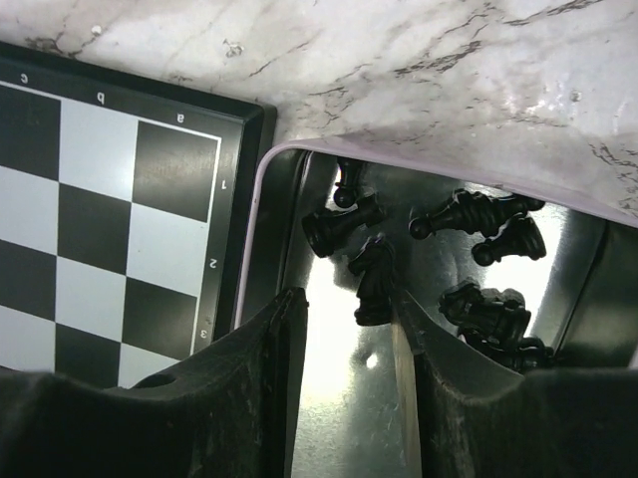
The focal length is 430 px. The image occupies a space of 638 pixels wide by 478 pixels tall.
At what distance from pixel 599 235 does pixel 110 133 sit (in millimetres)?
184

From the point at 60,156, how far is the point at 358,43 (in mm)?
122

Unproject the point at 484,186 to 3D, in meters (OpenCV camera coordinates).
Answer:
(0.060, -0.019, 0.151)

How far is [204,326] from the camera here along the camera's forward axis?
18.1 centimetres

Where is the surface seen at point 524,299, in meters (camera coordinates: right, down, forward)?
(0.079, 0.023, 0.159)

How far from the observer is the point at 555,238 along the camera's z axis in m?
0.151

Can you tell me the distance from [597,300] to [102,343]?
0.660 feet

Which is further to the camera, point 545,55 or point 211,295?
point 211,295

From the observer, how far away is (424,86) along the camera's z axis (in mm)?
152

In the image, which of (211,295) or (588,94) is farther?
(211,295)

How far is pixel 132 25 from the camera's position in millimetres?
174

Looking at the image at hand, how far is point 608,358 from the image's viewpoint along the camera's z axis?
0.430ft

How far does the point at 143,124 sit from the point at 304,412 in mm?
137

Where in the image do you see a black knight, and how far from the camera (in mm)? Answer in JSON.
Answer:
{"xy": [374, 284], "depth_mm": 162}

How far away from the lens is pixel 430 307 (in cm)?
17.0

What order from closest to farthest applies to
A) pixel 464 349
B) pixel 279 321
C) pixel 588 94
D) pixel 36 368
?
pixel 464 349
pixel 279 321
pixel 588 94
pixel 36 368

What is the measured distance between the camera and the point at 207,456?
6.0 centimetres

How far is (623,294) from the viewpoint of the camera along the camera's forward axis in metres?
0.132

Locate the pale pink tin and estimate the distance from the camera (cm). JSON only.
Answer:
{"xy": [455, 169], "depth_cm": 15.1}
